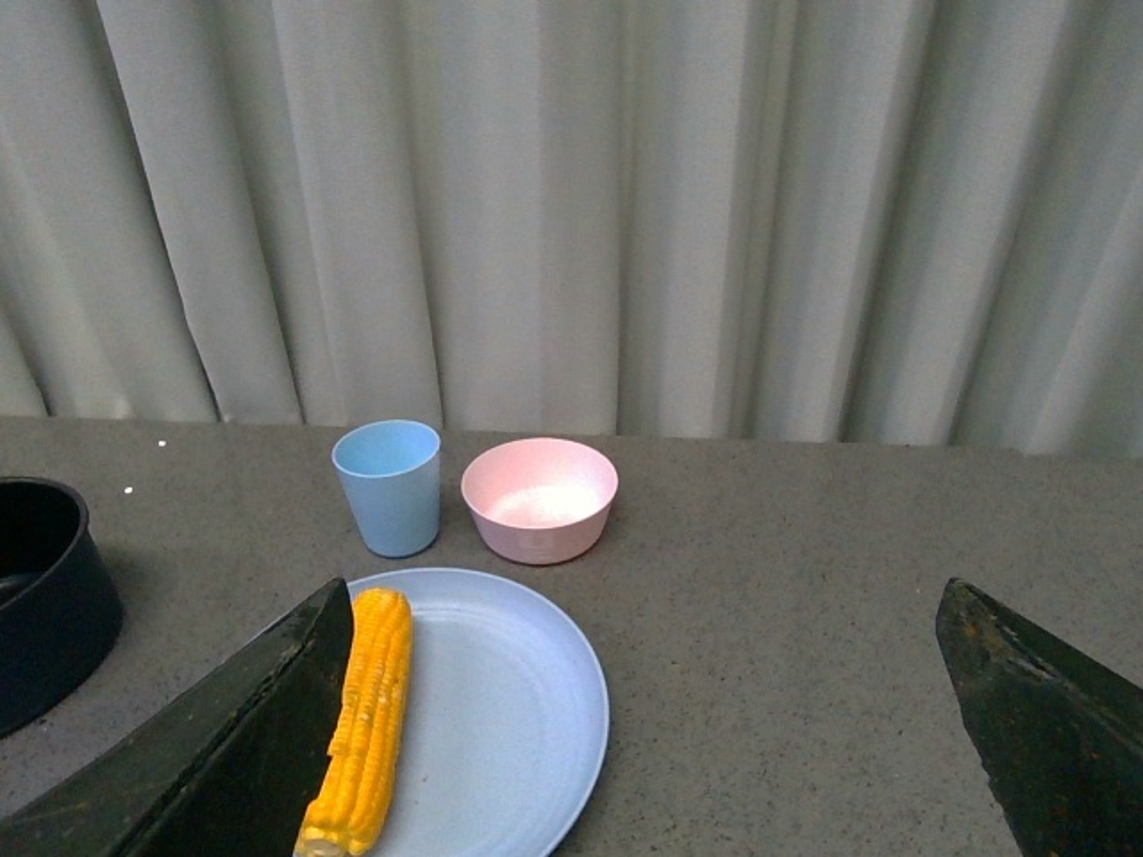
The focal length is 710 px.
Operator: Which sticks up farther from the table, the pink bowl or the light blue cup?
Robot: The light blue cup.
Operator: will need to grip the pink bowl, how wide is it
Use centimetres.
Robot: 11.2 cm.
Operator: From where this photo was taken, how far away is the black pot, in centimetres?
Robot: 41.3 cm.
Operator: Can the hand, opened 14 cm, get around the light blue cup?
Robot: Yes.
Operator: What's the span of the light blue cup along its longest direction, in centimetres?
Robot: 10.2 cm.
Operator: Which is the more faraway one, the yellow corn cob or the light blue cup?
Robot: The light blue cup.
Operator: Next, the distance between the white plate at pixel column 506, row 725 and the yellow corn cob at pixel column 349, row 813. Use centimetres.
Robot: 10.6 cm.
